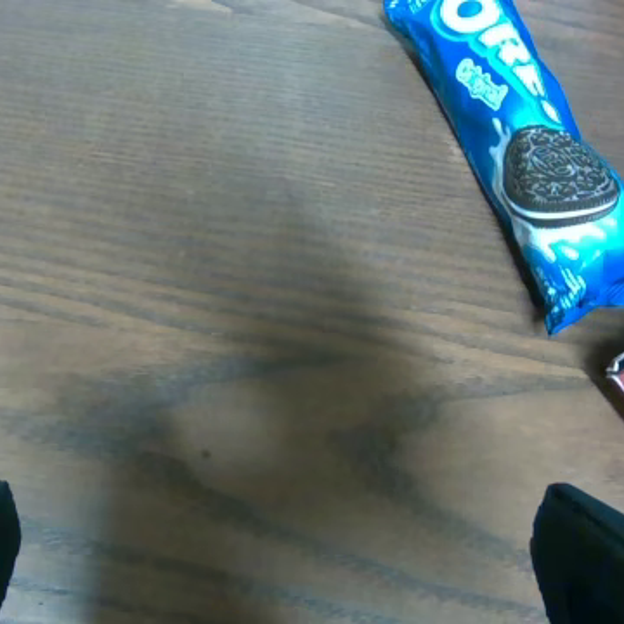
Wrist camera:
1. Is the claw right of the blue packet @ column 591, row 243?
no
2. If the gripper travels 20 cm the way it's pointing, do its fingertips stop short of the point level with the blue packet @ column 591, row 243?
no
